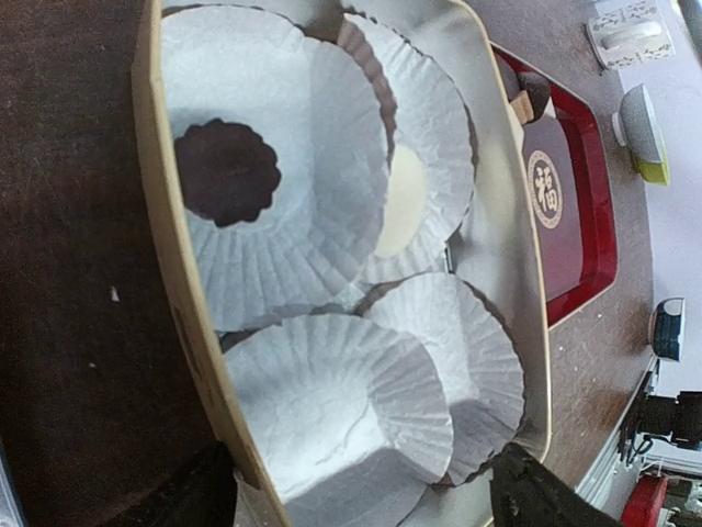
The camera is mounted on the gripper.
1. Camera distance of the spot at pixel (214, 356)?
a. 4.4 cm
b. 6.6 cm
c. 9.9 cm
b. 6.6 cm
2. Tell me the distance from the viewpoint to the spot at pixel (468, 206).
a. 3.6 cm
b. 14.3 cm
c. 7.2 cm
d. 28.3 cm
b. 14.3 cm
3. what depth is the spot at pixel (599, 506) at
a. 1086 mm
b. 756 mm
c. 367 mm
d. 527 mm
c. 367 mm
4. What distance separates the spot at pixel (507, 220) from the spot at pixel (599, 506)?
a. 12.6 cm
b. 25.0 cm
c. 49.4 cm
c. 49.4 cm
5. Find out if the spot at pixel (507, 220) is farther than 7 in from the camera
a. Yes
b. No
b. No
